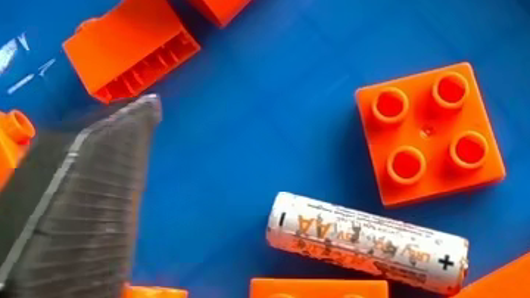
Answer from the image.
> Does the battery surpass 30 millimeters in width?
no
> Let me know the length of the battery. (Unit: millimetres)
47
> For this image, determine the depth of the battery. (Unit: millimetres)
131
